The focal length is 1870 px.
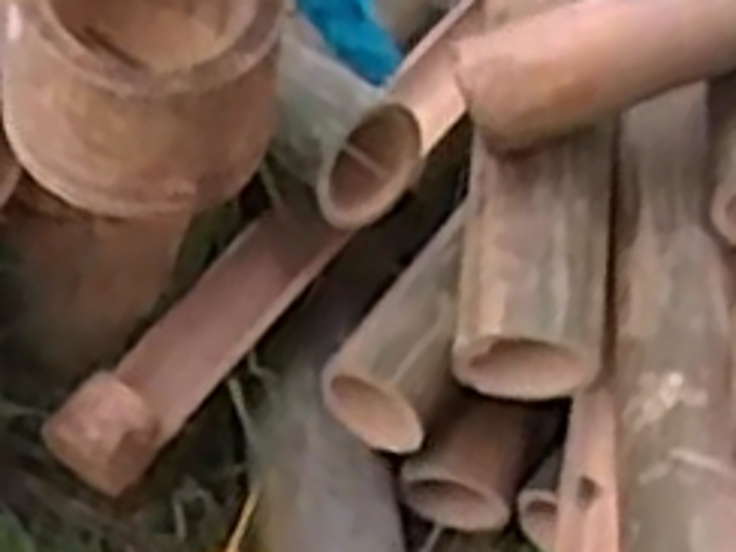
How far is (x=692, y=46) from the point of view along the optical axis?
0.809 meters

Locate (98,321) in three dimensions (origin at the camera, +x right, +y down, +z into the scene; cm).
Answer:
(-12.1, 2.0, 85.6)

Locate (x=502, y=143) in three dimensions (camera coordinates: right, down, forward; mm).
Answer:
(60, -59, 832)

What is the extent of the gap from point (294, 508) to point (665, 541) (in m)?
0.185

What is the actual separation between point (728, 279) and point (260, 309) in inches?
8.70

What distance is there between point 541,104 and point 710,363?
0.136 meters

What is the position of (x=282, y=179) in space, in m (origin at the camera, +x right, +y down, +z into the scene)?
(-0.039, -0.044, 0.852)

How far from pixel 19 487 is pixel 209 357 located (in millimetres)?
106

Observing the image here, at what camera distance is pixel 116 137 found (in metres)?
0.601

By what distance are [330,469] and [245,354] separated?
0.237 ft

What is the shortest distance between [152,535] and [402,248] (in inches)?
8.31

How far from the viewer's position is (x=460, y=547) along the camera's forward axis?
939mm

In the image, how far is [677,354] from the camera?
814mm

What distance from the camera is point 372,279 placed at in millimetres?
999

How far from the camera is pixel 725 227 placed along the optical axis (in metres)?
0.847

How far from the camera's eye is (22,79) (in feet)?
1.980

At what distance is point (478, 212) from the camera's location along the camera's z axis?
0.852 m

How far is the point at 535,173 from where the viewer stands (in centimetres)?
85.1
